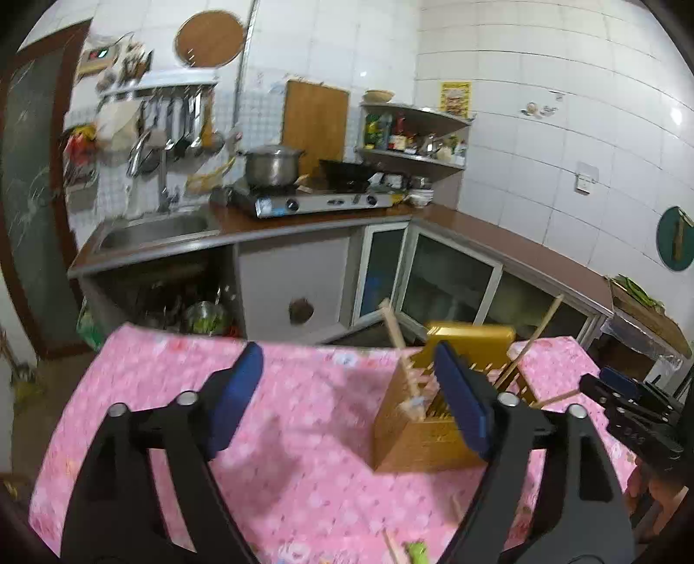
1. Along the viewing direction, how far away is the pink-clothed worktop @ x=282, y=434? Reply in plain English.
Along the camera's viewing axis, the pink-clothed worktop @ x=282, y=434 is 27.7 centimeters out.
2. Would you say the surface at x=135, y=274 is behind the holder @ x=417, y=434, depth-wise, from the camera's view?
yep
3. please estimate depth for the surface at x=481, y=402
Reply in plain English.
The surface at x=481, y=402 appears at a camera distance of 7.2 centimeters.
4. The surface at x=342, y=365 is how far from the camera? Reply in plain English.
Seen from the camera, the surface at x=342, y=365 lies at a depth of 39.3 centimeters.
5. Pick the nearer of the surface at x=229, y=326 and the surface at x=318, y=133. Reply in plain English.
Of the surface at x=229, y=326 and the surface at x=318, y=133, nearest the camera position is the surface at x=229, y=326.
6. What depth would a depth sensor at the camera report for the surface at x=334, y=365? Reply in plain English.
In camera coordinates, the surface at x=334, y=365 has a depth of 39.4 centimeters.
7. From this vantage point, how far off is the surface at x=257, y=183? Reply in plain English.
The range from the camera to the surface at x=257, y=183 is 102.5 centimeters.
